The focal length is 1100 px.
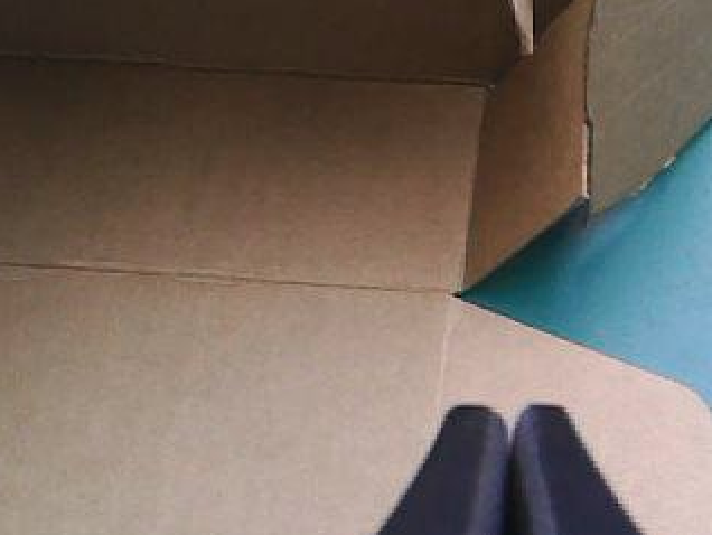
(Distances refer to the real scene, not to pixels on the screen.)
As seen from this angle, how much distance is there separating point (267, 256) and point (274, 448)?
0.249 feet

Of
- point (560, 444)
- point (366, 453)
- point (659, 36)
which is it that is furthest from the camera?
point (366, 453)

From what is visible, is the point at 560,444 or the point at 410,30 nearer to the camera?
the point at 560,444

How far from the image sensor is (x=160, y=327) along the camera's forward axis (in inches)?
16.87

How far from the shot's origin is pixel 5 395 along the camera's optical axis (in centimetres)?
42.5

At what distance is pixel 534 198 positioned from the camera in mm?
382

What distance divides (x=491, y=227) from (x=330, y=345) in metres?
0.07

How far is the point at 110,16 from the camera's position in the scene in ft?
1.43

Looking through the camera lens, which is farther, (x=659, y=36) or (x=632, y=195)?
(x=632, y=195)

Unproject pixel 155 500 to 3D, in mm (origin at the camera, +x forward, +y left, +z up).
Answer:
(399, 67, -79)

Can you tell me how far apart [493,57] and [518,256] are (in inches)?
3.11

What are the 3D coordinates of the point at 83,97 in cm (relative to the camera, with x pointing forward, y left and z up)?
(47.8, 11.3, 7.2)

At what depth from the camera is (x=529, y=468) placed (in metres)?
0.10

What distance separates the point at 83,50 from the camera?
47.2 centimetres

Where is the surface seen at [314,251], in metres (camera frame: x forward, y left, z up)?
(0.432, 0.016, 0.006)

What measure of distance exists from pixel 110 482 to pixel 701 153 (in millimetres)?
252

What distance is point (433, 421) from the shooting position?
0.40m

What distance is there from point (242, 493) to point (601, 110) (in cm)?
17.9

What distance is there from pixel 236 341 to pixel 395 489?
3.27 inches

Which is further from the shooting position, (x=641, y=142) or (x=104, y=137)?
(x=104, y=137)

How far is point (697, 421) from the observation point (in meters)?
0.38

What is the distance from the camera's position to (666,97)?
37.4cm

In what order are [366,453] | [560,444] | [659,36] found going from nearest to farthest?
[560,444]
[659,36]
[366,453]
